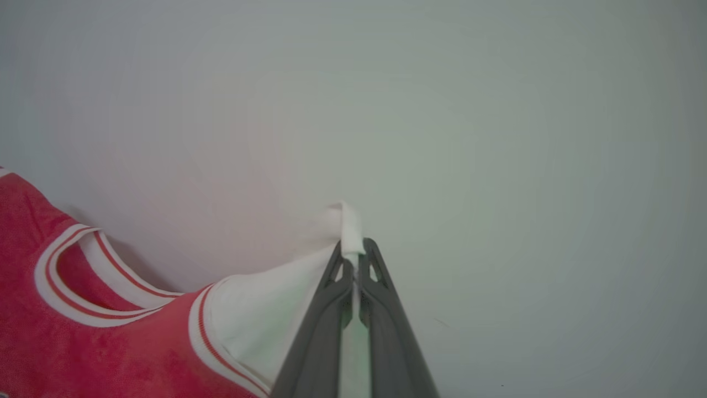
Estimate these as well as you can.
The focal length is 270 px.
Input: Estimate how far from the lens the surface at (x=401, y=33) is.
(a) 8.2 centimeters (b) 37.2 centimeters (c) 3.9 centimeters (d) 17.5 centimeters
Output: (d) 17.5 centimeters
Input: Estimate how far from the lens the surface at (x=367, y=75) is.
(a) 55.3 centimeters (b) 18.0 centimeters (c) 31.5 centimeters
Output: (b) 18.0 centimeters
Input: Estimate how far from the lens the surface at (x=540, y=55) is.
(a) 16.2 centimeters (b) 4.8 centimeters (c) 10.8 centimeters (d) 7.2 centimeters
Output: (a) 16.2 centimeters
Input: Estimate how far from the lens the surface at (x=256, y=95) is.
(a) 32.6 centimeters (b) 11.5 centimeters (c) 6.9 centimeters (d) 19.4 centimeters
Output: (d) 19.4 centimeters
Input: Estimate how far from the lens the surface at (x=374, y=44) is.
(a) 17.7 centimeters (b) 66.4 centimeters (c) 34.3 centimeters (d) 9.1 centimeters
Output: (a) 17.7 centimeters
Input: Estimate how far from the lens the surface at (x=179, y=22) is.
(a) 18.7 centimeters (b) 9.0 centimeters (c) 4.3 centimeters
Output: (a) 18.7 centimeters
